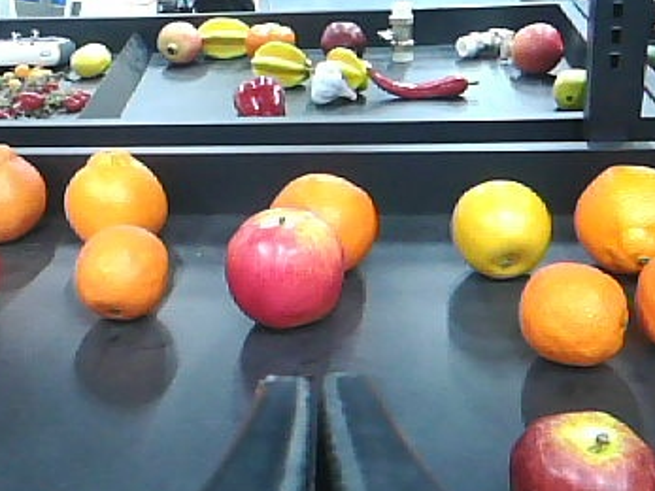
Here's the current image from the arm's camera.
> Range to pixel (461, 40)? A rough figure will do.
~1.6 m.
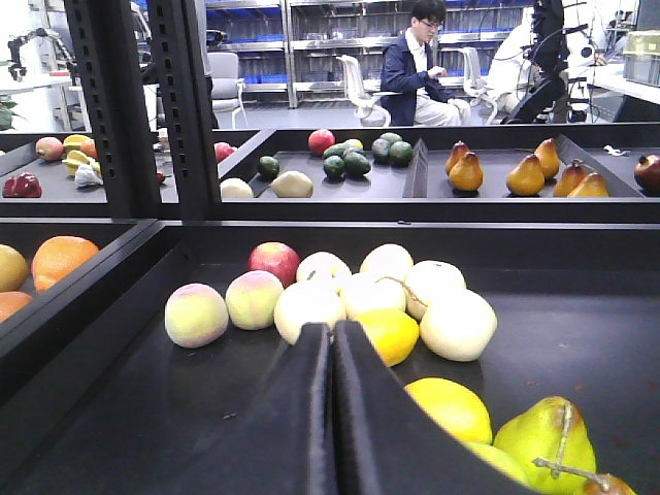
> Range to pixel (555, 211)? A rough figure will do.
~0.9 m.
